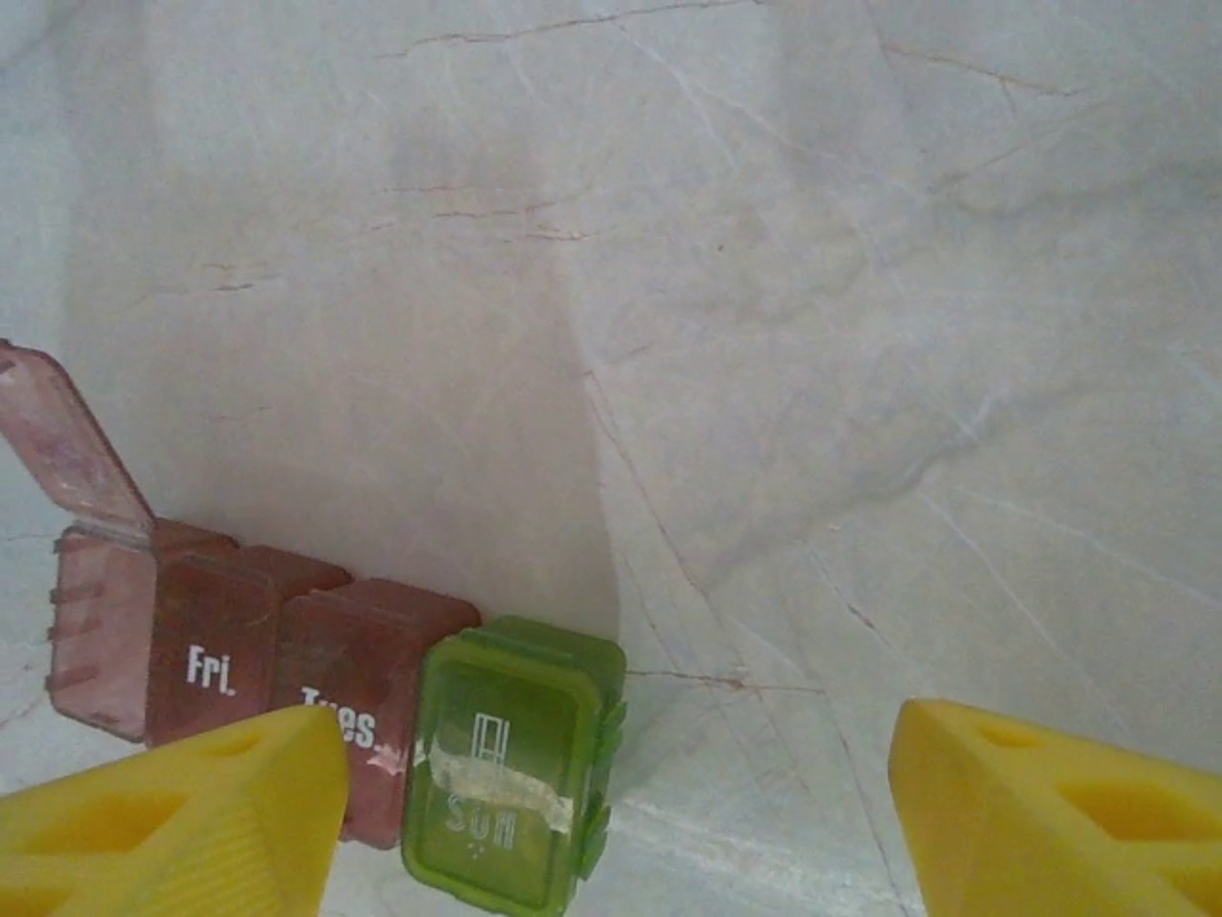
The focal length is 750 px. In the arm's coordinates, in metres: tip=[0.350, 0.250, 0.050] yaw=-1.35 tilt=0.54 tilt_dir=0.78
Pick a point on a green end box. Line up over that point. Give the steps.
Green end box: pixel (520, 721)
Where the gripper would land: (679, 664)
Gap right in the picture ≈ -0.019 m
Gap up in the picture ≈ -0.004 m
Picture right, in the arm's axes = (cos(yaw), sin(yaw)) = (cos(-1.35), sin(-1.35)) = (0.219, -0.976)
Picture up, in the arm's axes = (-sin(yaw), cos(yaw)) = (0.976, 0.219)
Move = gap right × picture right + gap up × picture up = -0.019 × (0.219, -0.976) + (-0.004) × (0.976, 0.219) = (-0.008, 0.018) m
Target = tip + move = (0.350, 0.250) + (-0.008, 0.018) = (0.342, 0.268) m
Distance to move = √((-0.008)² + 0.018²) = 0.01970 m
Already lined up (within 0.02 m)? 0.01970 < 0.02, so yes
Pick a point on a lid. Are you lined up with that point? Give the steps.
Lid: pixel (48, 425)
Where the gripper would land: (679, 664)
Gap right in the picture ≈ -0.098 m
Gap up in the picture ≈ 0.042 m
Picture right, in the arm's axes = (cos(yaw), sin(yaw)) = (cos(-1.35), sin(-1.35)) = (0.219, -0.976)
Picture up, in the arm's axes = (-sin(yaw), cos(yaw)) = (0.976, 0.219)
Move = gap right × picture right + gap up × picture up = -0.098 × (0.219, -0.976) + 0.042 × (0.976, 0.219) = (0.020, 0.105) m
Target = tip + move = (0.350, 0.250) + (0.020, 0.105) = (0.370, 0.355) m
Distance to move = √(0.020² + 0.105²) = 0.107 m
Lined up (within 0.02 m)? 0.107 ≥ 0.02, so no
